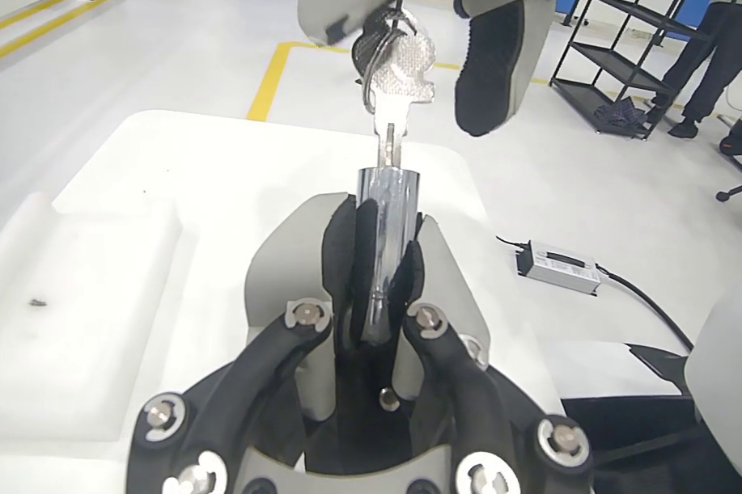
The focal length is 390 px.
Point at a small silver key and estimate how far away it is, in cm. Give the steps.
Position in the image: (399, 84)
Opposite edges: (401, 30), (401, 140)
Span in pixels = 140 - 30 = 110 px
Real span: about 3.3 cm
Depth = focal length * real span / span in pixels = 390 * 3.3 / 110 = 11.7 cm
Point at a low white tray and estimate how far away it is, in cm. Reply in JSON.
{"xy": [36, 351], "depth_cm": 32.7}
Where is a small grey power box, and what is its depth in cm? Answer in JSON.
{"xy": [540, 262], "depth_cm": 137.7}
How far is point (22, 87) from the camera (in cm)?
191.6
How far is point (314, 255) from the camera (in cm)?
9.6
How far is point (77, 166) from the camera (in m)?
1.504
